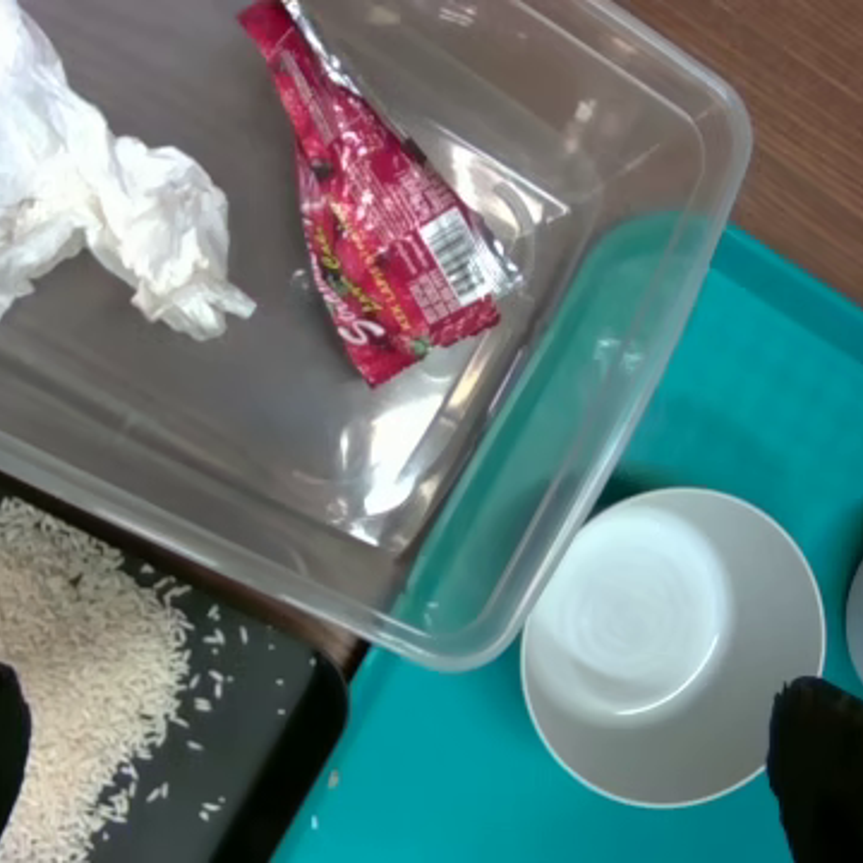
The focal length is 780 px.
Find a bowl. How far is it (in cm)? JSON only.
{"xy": [674, 631], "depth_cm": 33.2}
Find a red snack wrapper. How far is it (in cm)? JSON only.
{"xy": [408, 262], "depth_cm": 28.4}
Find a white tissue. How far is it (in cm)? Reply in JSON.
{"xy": [77, 190], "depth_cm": 23.9}
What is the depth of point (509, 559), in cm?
22.4
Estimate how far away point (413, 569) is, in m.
0.314
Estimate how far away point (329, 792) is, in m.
0.317
